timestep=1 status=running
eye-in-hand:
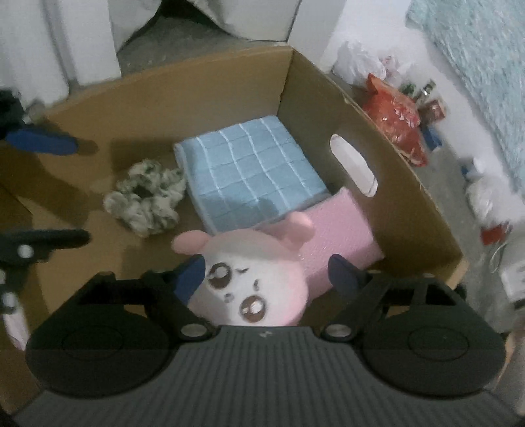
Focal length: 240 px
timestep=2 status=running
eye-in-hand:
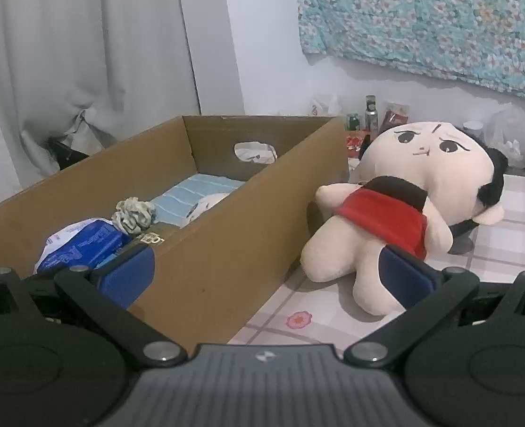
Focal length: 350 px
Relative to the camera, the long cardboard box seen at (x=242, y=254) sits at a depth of 26.3 centimetres.
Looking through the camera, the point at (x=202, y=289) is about 23.2 centimetres away.
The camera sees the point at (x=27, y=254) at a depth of 34.8 centimetres.
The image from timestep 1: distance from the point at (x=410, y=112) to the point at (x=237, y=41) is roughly 105.3 centimetres
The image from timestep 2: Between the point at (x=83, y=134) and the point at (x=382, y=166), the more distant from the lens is the point at (x=83, y=134).
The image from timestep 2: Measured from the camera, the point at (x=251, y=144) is 47.3 centimetres away.
